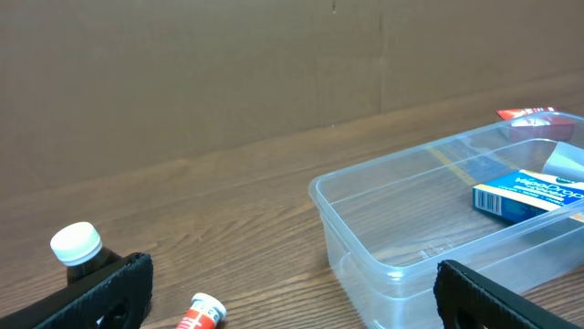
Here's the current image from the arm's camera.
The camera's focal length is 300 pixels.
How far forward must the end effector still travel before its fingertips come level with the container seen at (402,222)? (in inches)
approx. 8 in
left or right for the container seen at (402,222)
right
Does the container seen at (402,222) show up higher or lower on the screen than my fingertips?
higher
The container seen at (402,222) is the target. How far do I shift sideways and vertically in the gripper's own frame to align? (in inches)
5 in to the right / 6 in down
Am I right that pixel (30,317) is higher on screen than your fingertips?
no
